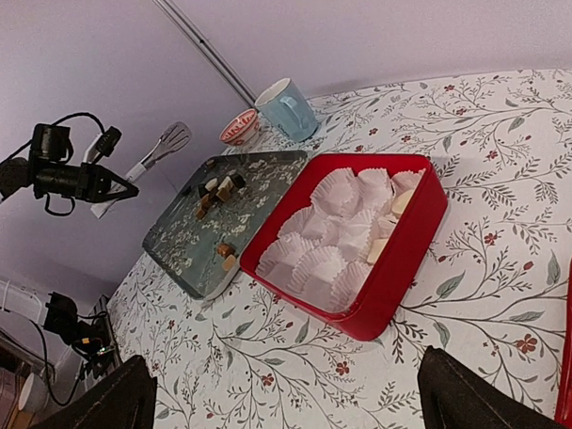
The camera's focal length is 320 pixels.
**Question:** Of the surface at (521, 136) and the surface at (136, 260), which lies nearer to the camera?
**Answer:** the surface at (521, 136)

**Question:** Of the surface at (490, 356) and the surface at (515, 121), which lies nearer to the camera?
**Answer:** the surface at (490, 356)

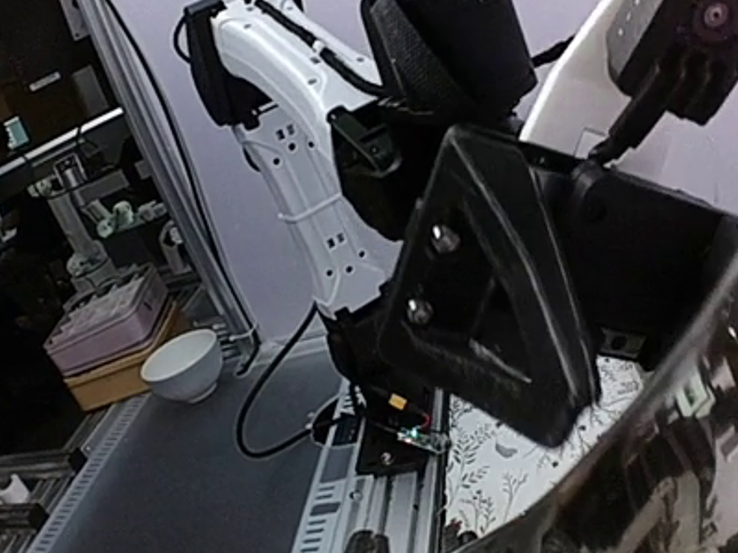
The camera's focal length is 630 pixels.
**Question:** Of the surface at (483, 196) and the surface at (356, 356), which lies nearer to the camera?
**Answer:** the surface at (483, 196)

**Question:** Of the surface at (613, 24) and the surface at (357, 494), which lies nearer to the camera?
**Answer:** the surface at (613, 24)

